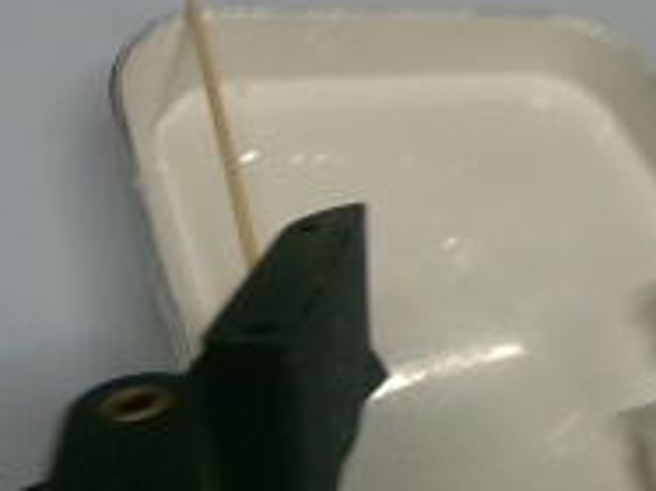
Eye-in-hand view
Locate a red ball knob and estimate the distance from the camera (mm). can't see any red ball knob
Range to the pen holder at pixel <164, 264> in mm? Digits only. no pen holder visible
Find the depth of the spot at pixel <29, 433>. Report lengths in mm. Digits only. 142
